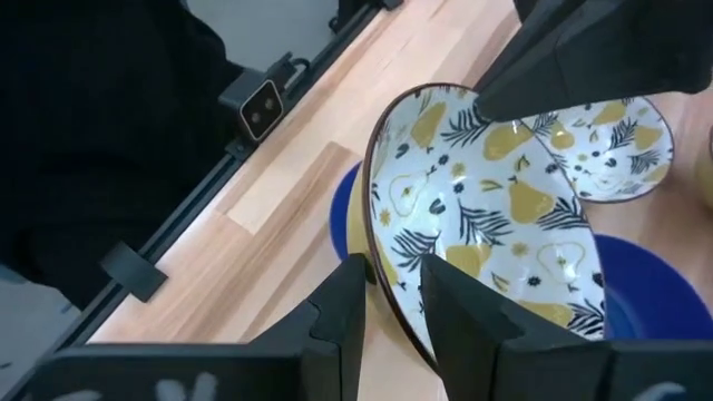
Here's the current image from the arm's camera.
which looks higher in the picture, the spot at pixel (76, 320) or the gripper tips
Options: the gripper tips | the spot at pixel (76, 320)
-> the gripper tips
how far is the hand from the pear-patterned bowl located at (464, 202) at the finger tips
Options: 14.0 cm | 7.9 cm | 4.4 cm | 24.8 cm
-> 7.9 cm
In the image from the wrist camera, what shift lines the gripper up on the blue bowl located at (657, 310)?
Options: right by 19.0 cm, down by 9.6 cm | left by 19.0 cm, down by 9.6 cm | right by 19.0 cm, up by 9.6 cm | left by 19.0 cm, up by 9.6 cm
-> right by 19.0 cm, down by 9.6 cm
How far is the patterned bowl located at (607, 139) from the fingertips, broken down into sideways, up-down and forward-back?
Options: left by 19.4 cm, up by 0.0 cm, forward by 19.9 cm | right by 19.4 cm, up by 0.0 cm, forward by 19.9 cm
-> right by 19.4 cm, up by 0.0 cm, forward by 19.9 cm
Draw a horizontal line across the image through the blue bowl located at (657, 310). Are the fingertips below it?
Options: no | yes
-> no
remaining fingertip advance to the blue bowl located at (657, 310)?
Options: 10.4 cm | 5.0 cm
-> 10.4 cm
